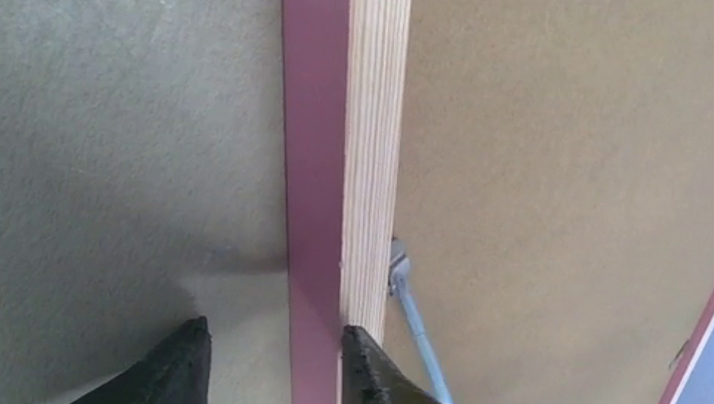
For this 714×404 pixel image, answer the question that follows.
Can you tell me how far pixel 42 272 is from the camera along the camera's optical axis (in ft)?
0.367

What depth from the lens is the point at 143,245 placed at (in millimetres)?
125

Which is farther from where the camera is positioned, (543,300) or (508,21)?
(543,300)

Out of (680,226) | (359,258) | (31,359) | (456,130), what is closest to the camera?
(31,359)

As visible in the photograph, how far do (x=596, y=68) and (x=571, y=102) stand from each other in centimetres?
1.3

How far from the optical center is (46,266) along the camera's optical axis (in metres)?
0.112

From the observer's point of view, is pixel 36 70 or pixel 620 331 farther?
pixel 620 331

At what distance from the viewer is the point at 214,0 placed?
114 mm

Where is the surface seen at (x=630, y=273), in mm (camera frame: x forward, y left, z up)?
(310, -130, -34)

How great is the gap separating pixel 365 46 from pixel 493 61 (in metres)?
0.059

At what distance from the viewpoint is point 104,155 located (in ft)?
0.365

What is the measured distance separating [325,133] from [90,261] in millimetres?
52

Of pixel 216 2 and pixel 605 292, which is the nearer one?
pixel 216 2

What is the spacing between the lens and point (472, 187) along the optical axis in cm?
18.9

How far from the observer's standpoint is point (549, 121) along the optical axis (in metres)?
0.199

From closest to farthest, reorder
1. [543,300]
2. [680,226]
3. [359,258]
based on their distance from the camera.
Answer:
[359,258]
[543,300]
[680,226]

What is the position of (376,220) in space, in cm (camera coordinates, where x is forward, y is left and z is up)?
(14.7, -0.4, -0.4)

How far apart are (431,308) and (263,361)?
62 mm

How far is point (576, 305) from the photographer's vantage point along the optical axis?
283mm

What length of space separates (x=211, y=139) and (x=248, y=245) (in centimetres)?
3.0

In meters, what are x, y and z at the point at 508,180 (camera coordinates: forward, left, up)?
(0.199, -0.046, 0.006)

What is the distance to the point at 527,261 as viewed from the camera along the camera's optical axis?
0.234 meters

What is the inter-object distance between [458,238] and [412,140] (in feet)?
0.154
